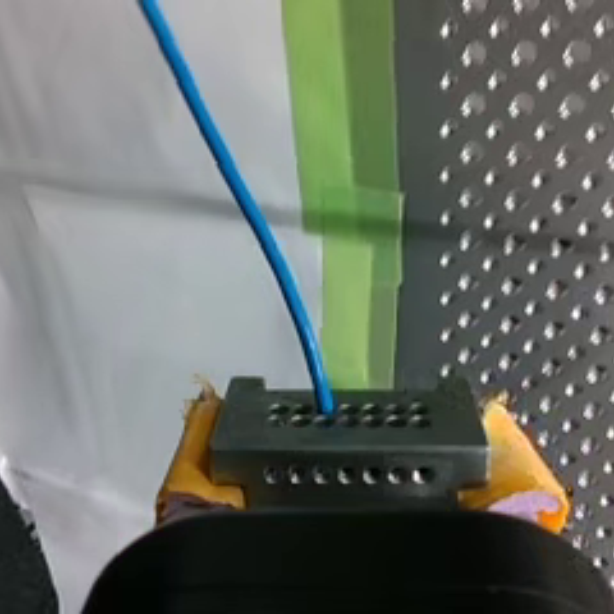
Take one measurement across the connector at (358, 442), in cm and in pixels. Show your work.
Actual size ≈ 4.0 cm
Edge pixels: (213, 442), (484, 442)
Size in the image = 484 - 213 = 271 px
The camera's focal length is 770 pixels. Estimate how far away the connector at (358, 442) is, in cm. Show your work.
Distance from the camera = focal length · actual size / size in the image = 770 · 4.0 / 271 = 11.4 cm
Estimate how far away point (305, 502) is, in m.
0.116
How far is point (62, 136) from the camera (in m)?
0.421
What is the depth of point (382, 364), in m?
0.396
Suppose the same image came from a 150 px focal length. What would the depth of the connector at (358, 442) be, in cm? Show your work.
Distance from the camera = focal length · actual size / size in the image = 150 · 4.0 / 271 = 2.2 cm
